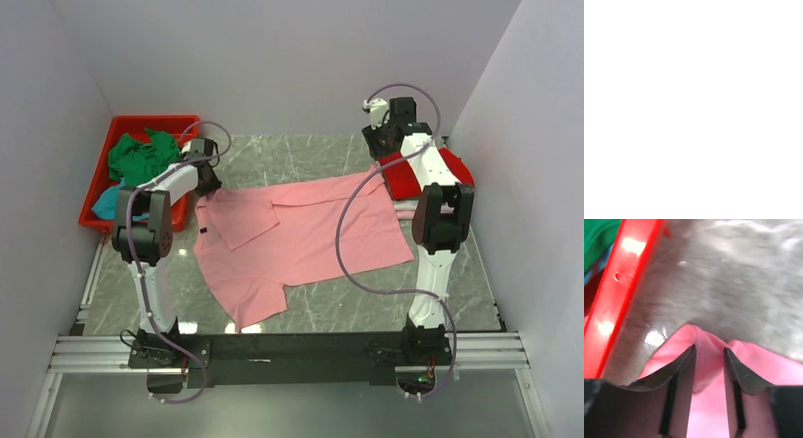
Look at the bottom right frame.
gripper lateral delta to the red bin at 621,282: 35 millimetres to the left
